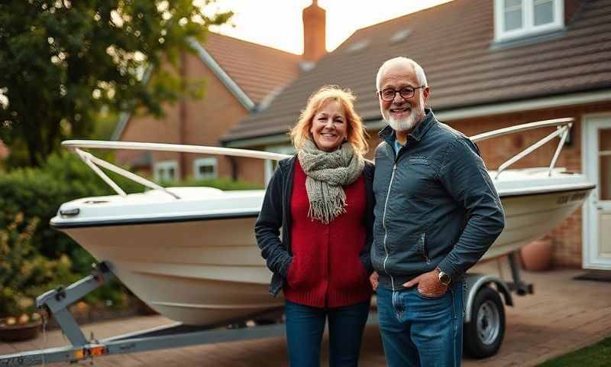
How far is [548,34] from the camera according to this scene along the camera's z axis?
29.5ft

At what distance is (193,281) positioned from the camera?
3.99 metres

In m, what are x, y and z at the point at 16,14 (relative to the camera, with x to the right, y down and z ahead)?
(-3.88, -2.27, 7.78)

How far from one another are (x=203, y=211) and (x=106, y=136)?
1375 inches

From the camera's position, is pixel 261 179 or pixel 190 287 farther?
pixel 261 179

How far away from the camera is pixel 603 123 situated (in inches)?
308

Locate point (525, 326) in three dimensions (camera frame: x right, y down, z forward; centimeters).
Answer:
(210, 136, 552)

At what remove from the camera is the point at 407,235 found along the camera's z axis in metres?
2.43

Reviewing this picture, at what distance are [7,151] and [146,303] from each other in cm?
843

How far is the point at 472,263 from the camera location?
2.32m

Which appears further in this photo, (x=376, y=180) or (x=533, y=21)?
(x=533, y=21)

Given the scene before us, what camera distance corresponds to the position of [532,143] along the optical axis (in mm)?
8477

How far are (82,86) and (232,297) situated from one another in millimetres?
6189

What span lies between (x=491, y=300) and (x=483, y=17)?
24.0ft

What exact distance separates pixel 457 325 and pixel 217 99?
1384 centimetres

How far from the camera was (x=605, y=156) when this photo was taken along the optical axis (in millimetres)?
7848

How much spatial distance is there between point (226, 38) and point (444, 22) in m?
7.36

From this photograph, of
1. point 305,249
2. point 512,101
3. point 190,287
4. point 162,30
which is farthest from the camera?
point 162,30

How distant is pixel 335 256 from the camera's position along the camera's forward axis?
2771mm

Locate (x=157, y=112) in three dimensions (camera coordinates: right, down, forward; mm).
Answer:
(-2748, -1313, 10789)

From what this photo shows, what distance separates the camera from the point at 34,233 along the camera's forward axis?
6.66 meters

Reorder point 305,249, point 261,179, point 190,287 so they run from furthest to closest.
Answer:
point 261,179 → point 190,287 → point 305,249
